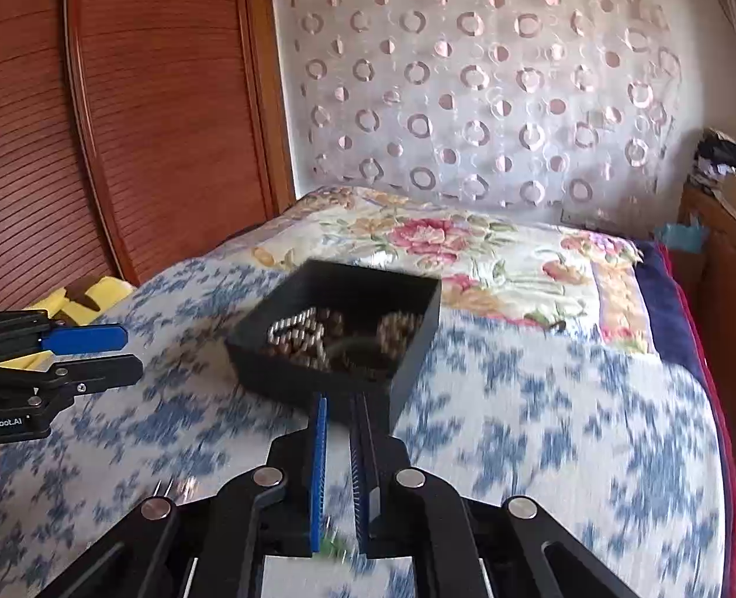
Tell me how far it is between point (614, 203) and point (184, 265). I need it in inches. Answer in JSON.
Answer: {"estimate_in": 81.9}
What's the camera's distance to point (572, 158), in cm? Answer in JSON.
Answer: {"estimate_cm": 164.2}
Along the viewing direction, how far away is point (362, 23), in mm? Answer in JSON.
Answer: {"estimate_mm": 1658}
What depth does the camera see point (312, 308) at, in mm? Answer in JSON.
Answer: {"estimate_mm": 332}
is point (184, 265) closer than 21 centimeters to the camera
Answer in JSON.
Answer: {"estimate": false}
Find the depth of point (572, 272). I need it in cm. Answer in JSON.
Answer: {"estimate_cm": 97.5}
